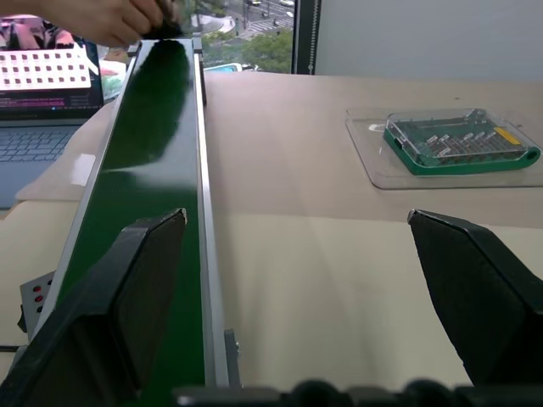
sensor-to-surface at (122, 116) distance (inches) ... 13
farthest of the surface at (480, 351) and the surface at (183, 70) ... surface at (183, 70)
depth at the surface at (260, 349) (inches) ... 9
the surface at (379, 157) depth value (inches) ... 16
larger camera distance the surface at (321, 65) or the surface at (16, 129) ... surface at (321, 65)
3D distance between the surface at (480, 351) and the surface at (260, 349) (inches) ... 7
